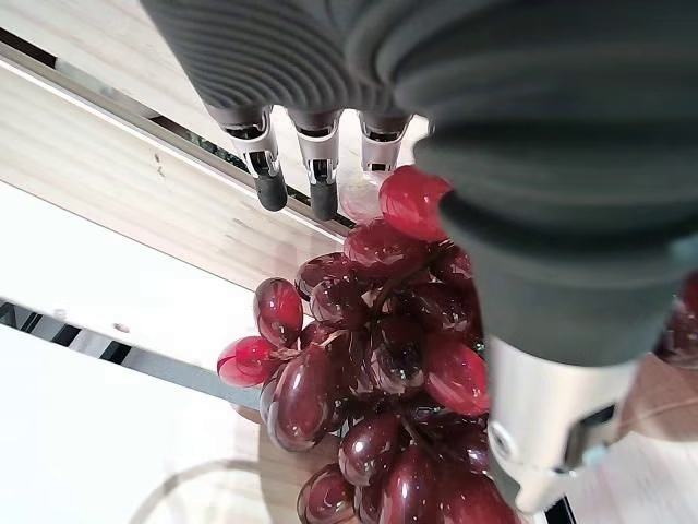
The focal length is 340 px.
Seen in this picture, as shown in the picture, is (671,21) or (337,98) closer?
(671,21)

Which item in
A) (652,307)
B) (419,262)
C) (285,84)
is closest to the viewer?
(652,307)

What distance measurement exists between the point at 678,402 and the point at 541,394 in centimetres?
12.2

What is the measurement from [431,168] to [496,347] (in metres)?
0.037

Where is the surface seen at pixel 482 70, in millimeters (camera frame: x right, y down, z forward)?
(16, -27, 43)

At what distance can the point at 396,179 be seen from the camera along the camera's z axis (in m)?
0.130

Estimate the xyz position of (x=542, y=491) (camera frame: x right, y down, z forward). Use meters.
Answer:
(0.045, 0.050, 0.082)

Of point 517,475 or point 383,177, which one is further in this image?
point 383,177

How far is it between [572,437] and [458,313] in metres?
0.068

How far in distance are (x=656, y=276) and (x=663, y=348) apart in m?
0.095

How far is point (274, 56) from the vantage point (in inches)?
2.55

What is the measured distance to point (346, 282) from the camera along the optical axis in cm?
14.6

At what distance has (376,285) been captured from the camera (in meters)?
0.146

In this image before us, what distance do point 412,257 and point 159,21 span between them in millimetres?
104

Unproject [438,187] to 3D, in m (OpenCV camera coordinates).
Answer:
(0.029, -0.033, 0.119)

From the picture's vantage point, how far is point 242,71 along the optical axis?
71mm

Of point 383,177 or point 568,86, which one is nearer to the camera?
point 568,86

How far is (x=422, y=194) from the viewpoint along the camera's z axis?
0.122 metres

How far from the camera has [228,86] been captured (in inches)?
3.01

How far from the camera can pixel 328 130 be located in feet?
0.399

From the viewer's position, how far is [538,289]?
0.179ft

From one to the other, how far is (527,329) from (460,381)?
6.5cm

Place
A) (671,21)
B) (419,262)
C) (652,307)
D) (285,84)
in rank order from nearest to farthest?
(671,21) → (652,307) → (285,84) → (419,262)
